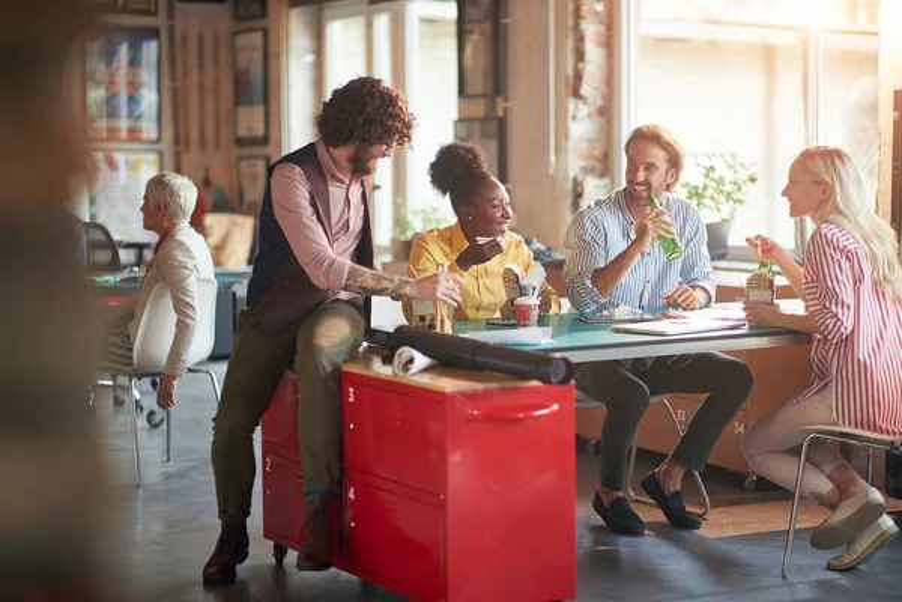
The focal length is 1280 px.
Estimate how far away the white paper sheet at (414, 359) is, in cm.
321.3
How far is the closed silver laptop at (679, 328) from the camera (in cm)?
377.3
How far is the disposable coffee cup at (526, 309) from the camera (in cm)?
384.8
